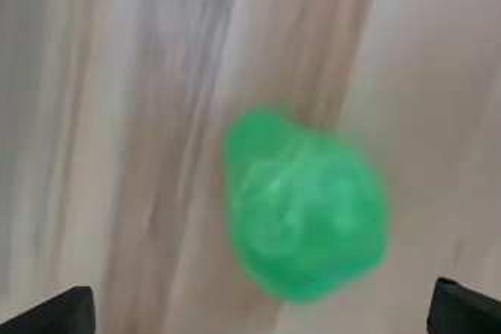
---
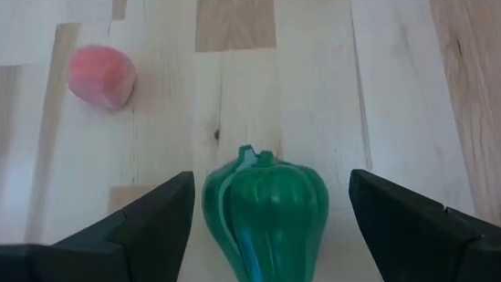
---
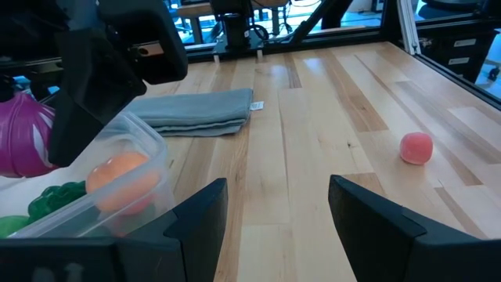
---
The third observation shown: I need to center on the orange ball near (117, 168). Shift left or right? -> The answer is left.
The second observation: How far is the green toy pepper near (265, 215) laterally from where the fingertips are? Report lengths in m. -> Roughly 0.003 m to the left.
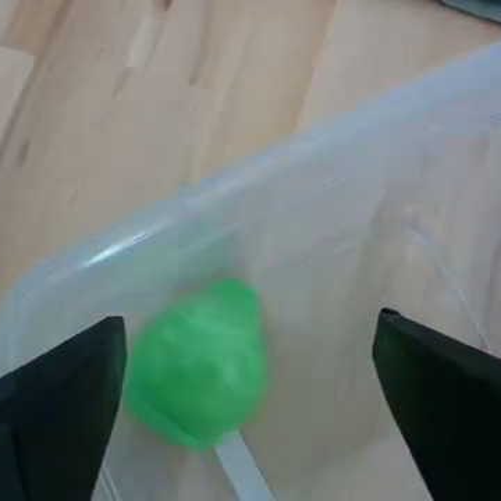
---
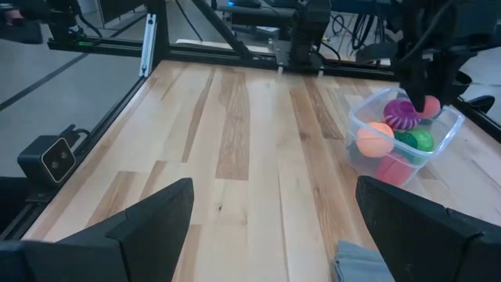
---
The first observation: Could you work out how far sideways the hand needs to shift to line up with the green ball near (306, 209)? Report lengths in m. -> Looks like 0.015 m to the right.
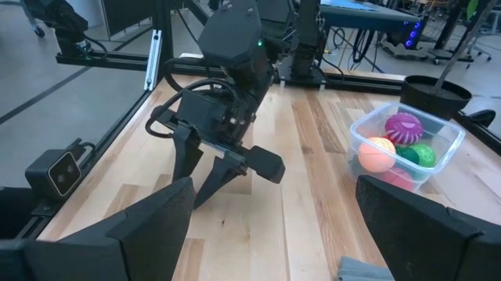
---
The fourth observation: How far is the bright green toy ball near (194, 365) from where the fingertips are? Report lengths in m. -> roughly 0.044 m
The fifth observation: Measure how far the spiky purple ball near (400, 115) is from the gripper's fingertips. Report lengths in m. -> It's 0.377 m.
